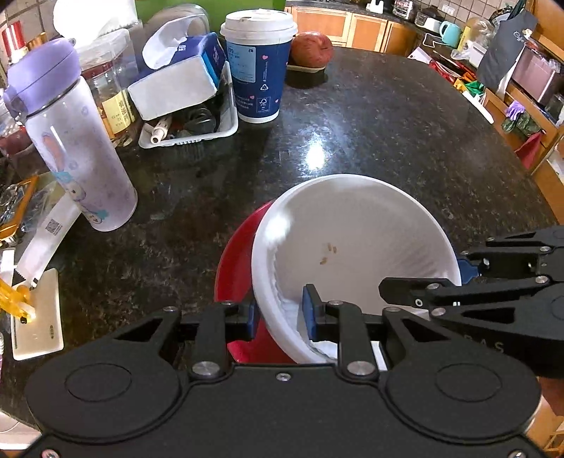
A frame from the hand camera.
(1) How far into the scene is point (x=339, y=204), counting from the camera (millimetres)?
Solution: It's about 171 millimetres away.
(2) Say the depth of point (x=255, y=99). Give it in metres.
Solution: 0.305 metres from the camera.
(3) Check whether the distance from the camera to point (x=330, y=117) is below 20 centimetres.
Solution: no
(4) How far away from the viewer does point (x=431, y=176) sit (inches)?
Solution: 12.4 inches from the camera.
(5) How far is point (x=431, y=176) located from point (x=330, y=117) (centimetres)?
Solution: I'd say 16.9 centimetres.
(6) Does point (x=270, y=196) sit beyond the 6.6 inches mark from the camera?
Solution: yes
